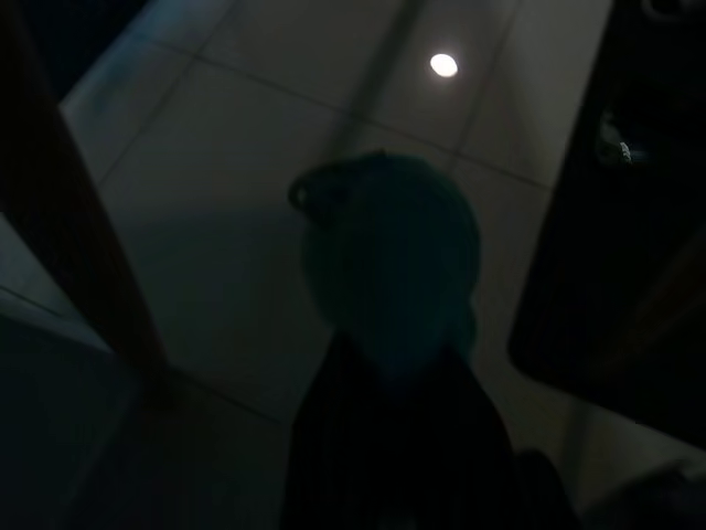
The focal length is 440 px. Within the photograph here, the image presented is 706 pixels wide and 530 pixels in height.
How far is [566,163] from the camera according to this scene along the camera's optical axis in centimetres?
82.6

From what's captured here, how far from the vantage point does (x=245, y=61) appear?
87.3 centimetres

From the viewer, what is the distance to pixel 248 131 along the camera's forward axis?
823 mm

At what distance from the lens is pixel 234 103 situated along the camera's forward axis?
843mm

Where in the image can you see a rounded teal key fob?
[391, 260]

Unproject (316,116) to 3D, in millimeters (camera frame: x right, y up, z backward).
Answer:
(-70, 283, -836)

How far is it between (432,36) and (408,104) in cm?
18.0

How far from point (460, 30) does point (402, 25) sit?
0.123m

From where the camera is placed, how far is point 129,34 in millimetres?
886

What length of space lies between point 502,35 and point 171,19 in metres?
0.689

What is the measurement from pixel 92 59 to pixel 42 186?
83.0 cm

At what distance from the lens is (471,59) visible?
2.925ft

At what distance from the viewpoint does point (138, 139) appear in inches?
32.04

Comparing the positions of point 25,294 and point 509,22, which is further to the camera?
point 509,22

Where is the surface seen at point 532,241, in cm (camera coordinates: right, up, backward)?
(31.7, 4.3, -77.7)

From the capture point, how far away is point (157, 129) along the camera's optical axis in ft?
2.688
